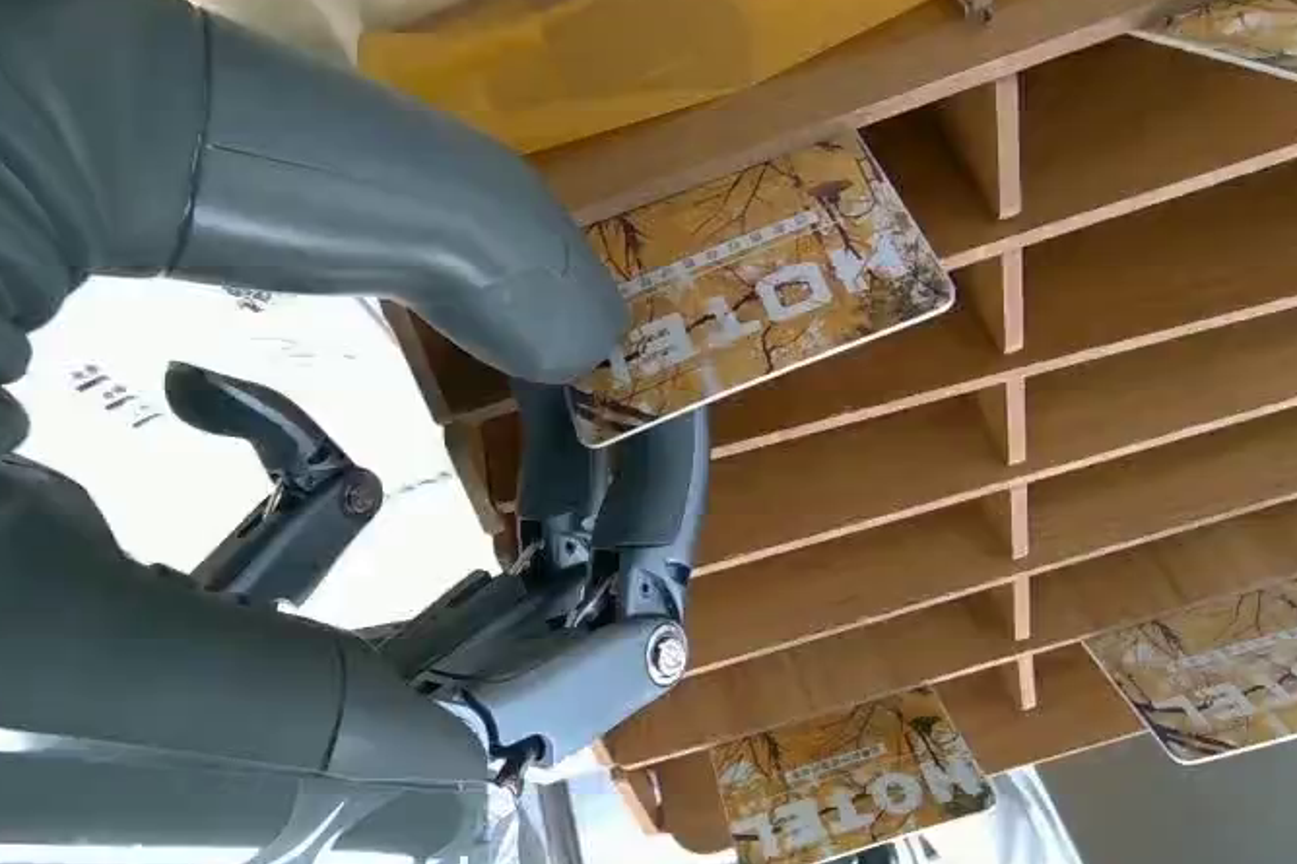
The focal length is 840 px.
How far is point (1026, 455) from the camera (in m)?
0.17
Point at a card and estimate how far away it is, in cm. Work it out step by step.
Pixel: (845, 781)
Edges: (831, 714), (872, 846)
Apparent size = √((872 - 831)² + (846 - 714)²) = 138 px
True size ≈ 3.2 cm
Depth = focal length × true size / apparent size = 840 × 3.2 / 138 = 19.5 cm
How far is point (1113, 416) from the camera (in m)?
0.17
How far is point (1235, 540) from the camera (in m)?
0.20
